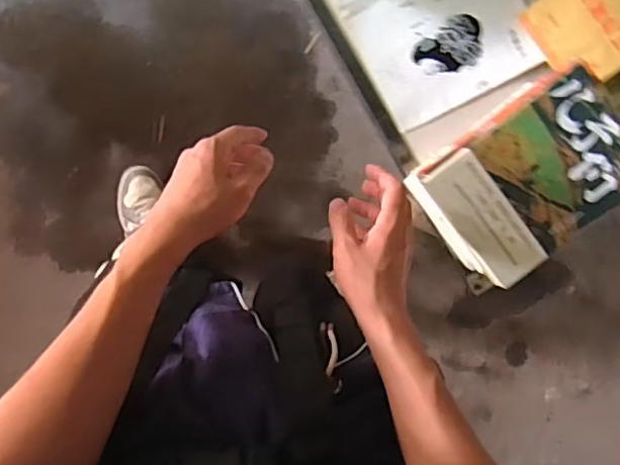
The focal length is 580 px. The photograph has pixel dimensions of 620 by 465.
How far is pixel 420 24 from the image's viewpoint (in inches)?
27.57

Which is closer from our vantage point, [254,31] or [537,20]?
[537,20]

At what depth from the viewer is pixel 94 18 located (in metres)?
1.27

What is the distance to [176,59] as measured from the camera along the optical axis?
1289 millimetres

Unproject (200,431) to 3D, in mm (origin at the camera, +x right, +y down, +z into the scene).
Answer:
(-71, 132, 395)

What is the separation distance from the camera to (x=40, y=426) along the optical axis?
0.36 meters

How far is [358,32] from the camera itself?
70.0cm

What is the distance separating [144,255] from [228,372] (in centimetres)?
10.7

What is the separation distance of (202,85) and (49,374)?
101.2 cm

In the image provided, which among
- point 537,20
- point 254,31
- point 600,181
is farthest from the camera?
point 254,31

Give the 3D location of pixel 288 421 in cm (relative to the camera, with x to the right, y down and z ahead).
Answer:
(-1.4, 13.0, 40.6)

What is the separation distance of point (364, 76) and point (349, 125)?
578 mm

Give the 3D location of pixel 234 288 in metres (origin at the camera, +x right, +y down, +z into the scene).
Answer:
(-0.075, 0.057, 0.599)

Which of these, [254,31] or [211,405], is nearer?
[211,405]

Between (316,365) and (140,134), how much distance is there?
3.248 ft

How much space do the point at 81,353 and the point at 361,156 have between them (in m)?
0.98

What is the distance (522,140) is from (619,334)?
3.235ft

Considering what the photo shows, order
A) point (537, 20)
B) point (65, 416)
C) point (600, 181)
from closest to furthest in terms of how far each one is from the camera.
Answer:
point (65, 416)
point (600, 181)
point (537, 20)

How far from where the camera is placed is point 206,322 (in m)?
0.52

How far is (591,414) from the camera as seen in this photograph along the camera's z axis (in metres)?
1.35

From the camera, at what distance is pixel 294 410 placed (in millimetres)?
411

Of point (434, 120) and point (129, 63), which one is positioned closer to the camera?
point (434, 120)

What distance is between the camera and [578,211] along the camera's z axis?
1.919 ft
